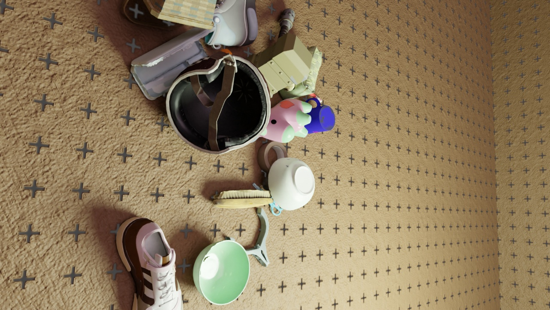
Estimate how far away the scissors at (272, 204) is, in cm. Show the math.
Edges: (252, 185), (280, 214)
Real span parallel to the image plane ~ 11.7 cm
Apparent span = sqrt((280 - 252)**2 + (214 - 185)**2) = 40 px
Focal length ~ 390 px
Distance = focal length * real span / apparent span = 390 * 11.7 / 40 = 114.1 cm
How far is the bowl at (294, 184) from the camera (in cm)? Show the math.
Edges: (291, 157), (291, 210)
Real span parallel to the image plane ~ 15.0 cm
Apparent span = 210 - 157 = 53 px
Distance = focal length * real span / apparent span = 390 * 15.0 / 53 = 110.4 cm
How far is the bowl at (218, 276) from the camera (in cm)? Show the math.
Edges: (221, 240), (221, 305)
Real span parallel to the image plane ~ 15.8 cm
Apparent span = 305 - 240 = 65 px
Distance = focal length * real span / apparent span = 390 * 15.8 / 65 = 94.8 cm
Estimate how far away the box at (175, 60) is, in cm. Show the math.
Edges: (131, 74), (211, 30)
Real span parallel to the image plane ~ 21.5 cm
Apparent span = sqrt((211 - 131)**2 + (74 - 30)**2) = 91 px
Distance = focal length * real span / apparent span = 390 * 21.5 / 91 = 92.1 cm
